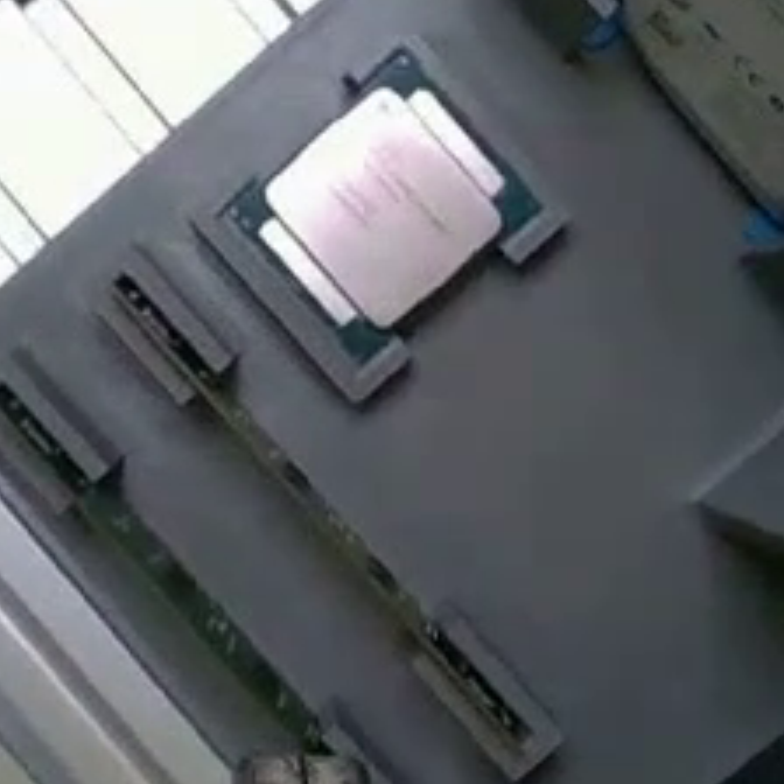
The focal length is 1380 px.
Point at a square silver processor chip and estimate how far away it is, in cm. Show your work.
Position in the image: (379, 197)
Edges: (319, 264), (464, 137)
Size in pixels = √((464 - 319)² + (264 - 137)²) = 193 px
Actual size ≈ 4.2 cm
Depth = focal length · actual size / size in pixels = 1380 · 4.2 / 193 = 30.0 cm
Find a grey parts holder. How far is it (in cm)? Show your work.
Position in the image: (418, 547)
Edges: (175, 691), (748, 208)
Size in pixels = √((748 - 175)² + (691 - 208)²) = 749 px
Actual size ≈ 17.4 cm
Depth = focal length · actual size / size in pixels = 1380 · 17.4 / 749 = 32.1 cm
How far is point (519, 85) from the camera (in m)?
0.314
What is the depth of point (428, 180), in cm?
30.2
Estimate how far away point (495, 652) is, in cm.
31.4
